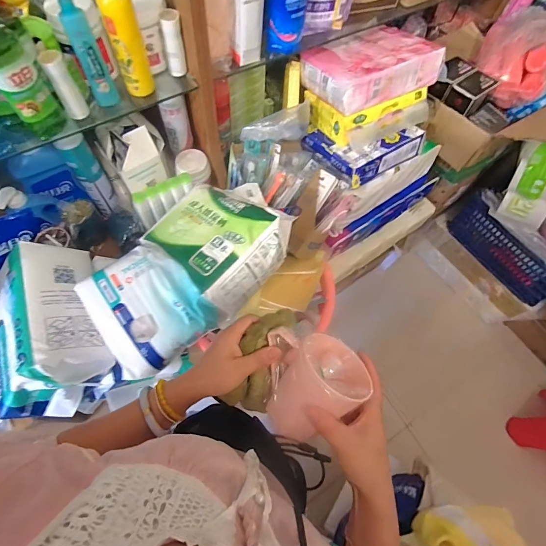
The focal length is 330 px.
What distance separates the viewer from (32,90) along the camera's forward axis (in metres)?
0.535

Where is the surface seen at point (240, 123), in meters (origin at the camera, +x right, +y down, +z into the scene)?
(-0.098, -0.442, 0.954)

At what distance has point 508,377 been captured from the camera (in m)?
1.460

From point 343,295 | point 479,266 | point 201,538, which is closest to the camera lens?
point 201,538

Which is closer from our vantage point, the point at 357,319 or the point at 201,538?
the point at 201,538

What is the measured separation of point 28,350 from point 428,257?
1.593 meters

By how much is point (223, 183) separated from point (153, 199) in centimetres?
21.2

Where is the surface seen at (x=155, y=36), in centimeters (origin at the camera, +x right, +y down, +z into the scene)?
(-23.9, -47.9, 64.1)

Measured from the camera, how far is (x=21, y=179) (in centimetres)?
76.0

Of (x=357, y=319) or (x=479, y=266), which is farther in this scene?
(x=357, y=319)

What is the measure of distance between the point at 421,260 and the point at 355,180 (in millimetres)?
886

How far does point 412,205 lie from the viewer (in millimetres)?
1212

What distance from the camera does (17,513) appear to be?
0.524 feet

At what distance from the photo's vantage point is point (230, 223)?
2.366 feet

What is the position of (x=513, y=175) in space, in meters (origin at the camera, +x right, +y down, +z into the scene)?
(0.786, -0.321, 1.116)

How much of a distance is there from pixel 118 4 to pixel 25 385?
71.2cm

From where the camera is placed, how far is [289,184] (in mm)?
929

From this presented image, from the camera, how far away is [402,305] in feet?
5.505

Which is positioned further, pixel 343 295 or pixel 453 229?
pixel 343 295

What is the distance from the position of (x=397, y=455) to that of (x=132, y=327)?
47.19 inches

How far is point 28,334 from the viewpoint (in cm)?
60.0

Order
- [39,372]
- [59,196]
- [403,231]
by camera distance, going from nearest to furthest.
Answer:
[39,372], [59,196], [403,231]

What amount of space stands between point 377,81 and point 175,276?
2.226 feet
